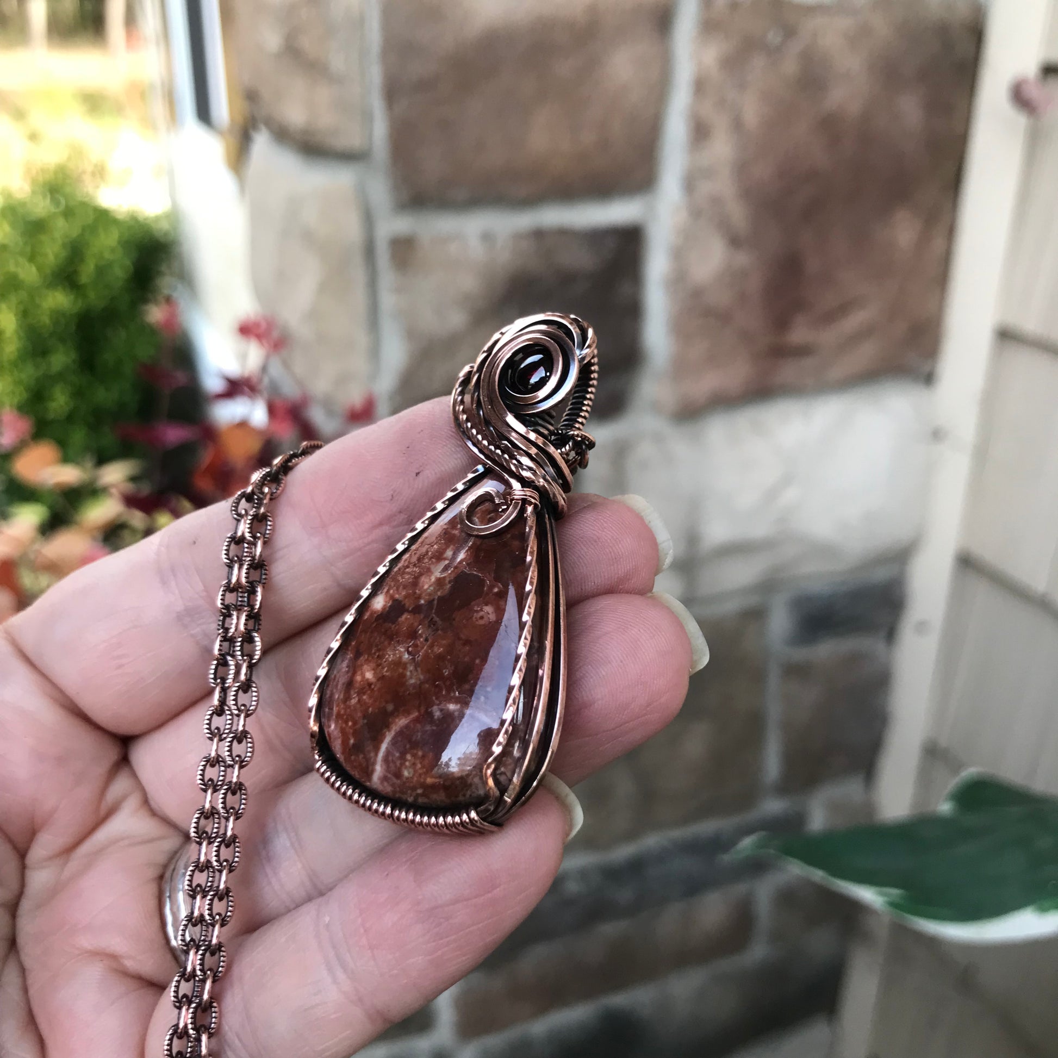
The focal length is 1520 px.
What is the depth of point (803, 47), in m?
0.221
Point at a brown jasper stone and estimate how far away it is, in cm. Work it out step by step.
Pixel: (431, 666)
Endpoints: (391, 796), (495, 485)
Span in the image = sqrt((495 - 391)^2 + (796 - 485)^2) = 328 px
Actual span ≈ 4.0 cm
Distance = focal length * actual span / span in the image = 1520 * 4.0 / 328 = 18.5 cm
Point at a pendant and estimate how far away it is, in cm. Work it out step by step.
Pixel: (470, 605)
Endpoints: (402, 821), (559, 317)
Span in the image = sqrt((559 - 402)^2 + (821 - 317)^2) = 528 px
Actual span ≈ 6.4 cm
Distance = focal length * actual span / span in the image = 1520 * 6.4 / 528 = 18.4 cm
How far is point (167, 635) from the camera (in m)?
0.204
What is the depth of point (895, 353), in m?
0.248
